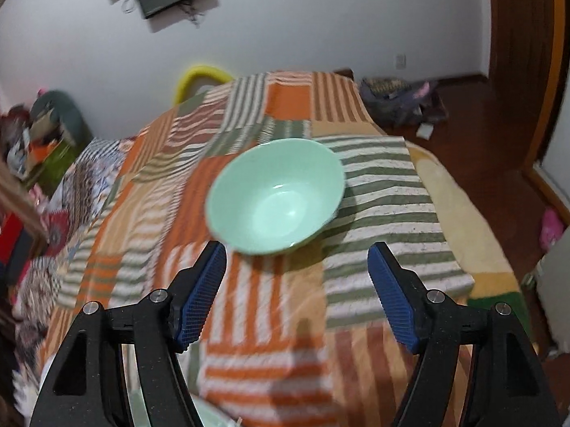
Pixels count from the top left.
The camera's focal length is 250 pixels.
Do you know how wide the green bowl at pixel x=275, y=195 is? 5.8 in
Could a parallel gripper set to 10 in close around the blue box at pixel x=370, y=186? I don't see any blue box in this image.
